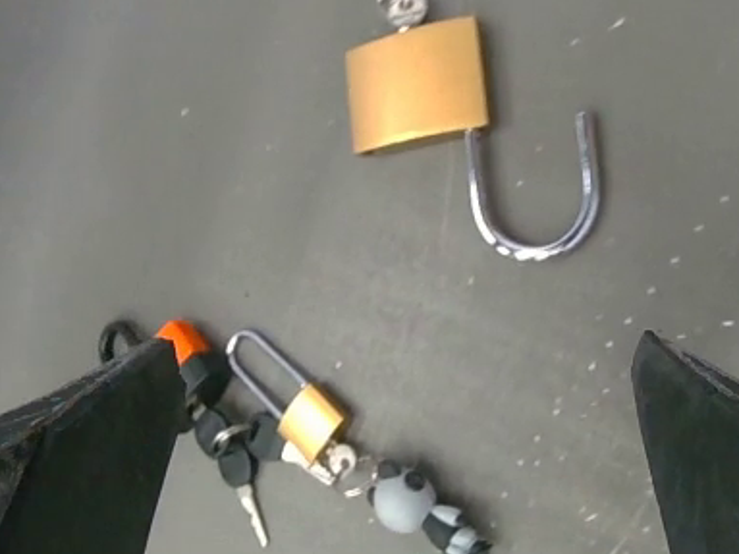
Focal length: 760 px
Query: distance camera the thin shackle at pixel [288, 367]
I need it in mm. Roughly is fine. Leave out the unit.
Result: 371
Query: The tiny thin silver metal key at pixel [253, 510], left or right of the fingertips, and how much? I need it in mm. Roughly is fine. Leave out the unit. Use signs: + is right.
Result: -83
Query: From the wrist camera view, how far is the large brass padlock at pixel [419, 83] from the fingertips? I need it in mm. Roughly is fine. Leave out the unit.
Result: 207
Query: Lateral shift needed to align the end effector with the thin shackle at pixel [288, 367]? I need it in mm. Roughly is fine. Leave out the unit. Positive means right.
Result: -64
Query: How far is it from the fingertips to the small grey round charm at pixel [413, 508]? I need it in mm. Roughly is fine. Leave out the unit.
Result: 191
